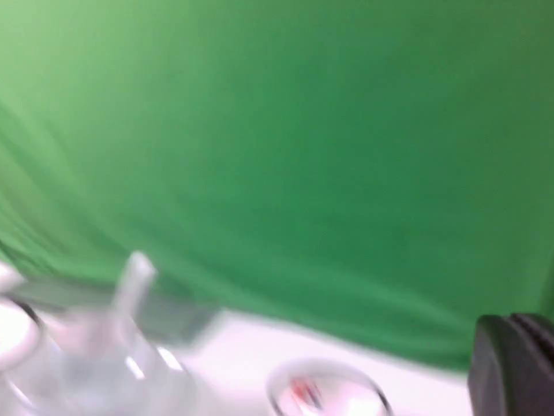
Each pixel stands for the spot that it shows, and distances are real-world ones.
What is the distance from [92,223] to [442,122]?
0.511 metres

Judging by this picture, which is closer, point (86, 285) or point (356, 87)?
point (356, 87)

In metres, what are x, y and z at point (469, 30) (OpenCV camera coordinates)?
(0.216, -0.198, 0.577)

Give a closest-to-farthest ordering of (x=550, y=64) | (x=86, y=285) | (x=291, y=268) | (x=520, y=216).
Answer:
1. (x=550, y=64)
2. (x=520, y=216)
3. (x=291, y=268)
4. (x=86, y=285)

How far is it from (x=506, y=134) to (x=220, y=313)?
0.446 metres

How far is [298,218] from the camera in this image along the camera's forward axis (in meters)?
0.685

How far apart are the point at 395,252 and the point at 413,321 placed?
9.2 centimetres

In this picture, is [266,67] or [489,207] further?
[266,67]

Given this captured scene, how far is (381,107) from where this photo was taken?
0.624m

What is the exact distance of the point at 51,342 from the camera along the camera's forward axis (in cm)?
60.9

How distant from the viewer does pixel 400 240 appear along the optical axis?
2.123 ft

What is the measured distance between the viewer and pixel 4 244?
842 mm

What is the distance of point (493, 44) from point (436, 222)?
213 mm

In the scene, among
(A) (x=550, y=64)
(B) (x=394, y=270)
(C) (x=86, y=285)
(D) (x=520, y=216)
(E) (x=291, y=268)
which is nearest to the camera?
(A) (x=550, y=64)

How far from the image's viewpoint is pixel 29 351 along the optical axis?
59.6cm

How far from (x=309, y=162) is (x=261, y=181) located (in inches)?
2.75

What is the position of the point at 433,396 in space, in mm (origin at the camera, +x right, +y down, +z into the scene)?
(188, 227, 618)

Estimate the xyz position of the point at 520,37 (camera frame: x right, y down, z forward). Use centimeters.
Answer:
(26.7, -18.7, 56.0)

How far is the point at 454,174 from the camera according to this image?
0.610 m

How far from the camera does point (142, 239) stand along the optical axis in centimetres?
76.6

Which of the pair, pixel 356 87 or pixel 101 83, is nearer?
pixel 356 87

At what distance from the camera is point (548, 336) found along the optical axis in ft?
0.306

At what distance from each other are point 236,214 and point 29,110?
1.127 ft
